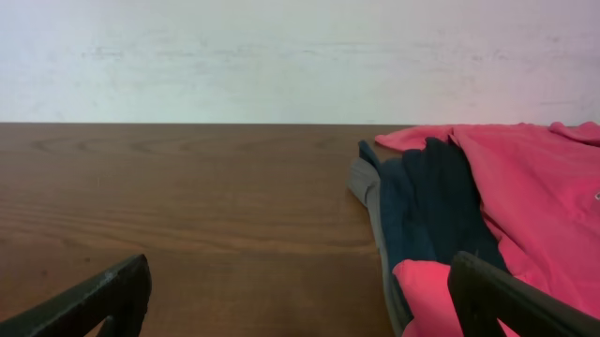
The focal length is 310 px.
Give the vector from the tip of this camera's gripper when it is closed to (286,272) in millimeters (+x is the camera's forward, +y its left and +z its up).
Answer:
(205, 11, -70)

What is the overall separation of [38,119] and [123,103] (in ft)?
0.686

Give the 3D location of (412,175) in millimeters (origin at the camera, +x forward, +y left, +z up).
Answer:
(389, -147, -11)

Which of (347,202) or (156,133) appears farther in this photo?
(156,133)

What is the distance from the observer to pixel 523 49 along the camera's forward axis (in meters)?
0.516

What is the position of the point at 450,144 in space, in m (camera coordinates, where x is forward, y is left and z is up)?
(0.445, -0.225, 0.033)

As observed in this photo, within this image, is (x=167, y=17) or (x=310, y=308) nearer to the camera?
(x=310, y=308)

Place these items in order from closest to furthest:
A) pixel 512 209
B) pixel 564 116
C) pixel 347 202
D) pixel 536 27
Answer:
pixel 512 209 < pixel 347 202 < pixel 536 27 < pixel 564 116

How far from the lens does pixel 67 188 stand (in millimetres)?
433

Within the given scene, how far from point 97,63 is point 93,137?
0.142m

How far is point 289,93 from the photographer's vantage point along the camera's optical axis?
580mm

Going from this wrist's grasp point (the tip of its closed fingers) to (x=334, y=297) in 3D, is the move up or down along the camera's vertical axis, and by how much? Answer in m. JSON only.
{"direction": "down", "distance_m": 0.083}

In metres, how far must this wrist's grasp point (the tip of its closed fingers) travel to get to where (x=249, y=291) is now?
0.209

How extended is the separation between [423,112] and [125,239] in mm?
533

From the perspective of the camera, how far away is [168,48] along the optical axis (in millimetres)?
554

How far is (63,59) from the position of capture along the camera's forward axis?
58.0 cm

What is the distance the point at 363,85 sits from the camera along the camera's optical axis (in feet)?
1.851

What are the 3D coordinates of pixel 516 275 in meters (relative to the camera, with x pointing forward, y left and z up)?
(0.267, -0.194, -0.096)

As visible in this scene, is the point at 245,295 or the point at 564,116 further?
the point at 564,116

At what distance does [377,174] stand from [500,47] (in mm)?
351

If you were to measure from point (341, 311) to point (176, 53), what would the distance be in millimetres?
517

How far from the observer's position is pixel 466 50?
20.59 inches

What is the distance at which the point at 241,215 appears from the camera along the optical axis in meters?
0.376

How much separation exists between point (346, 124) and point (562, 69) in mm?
384

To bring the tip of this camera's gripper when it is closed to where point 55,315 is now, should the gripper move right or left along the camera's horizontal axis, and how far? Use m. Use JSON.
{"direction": "left", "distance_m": 0.048}

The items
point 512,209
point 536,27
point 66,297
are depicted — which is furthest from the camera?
point 536,27

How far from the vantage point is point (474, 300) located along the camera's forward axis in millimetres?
83
